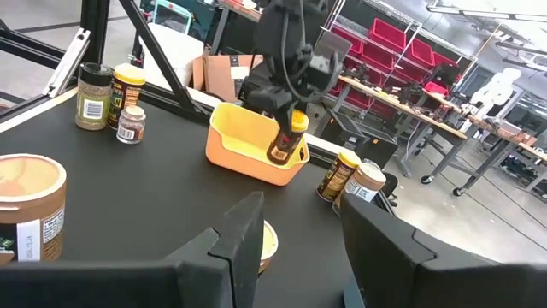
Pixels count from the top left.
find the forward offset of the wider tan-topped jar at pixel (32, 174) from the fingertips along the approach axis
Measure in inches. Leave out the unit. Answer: 4.4
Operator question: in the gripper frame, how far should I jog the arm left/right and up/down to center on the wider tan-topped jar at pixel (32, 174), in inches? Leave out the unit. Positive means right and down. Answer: (-8.3, 1.6)
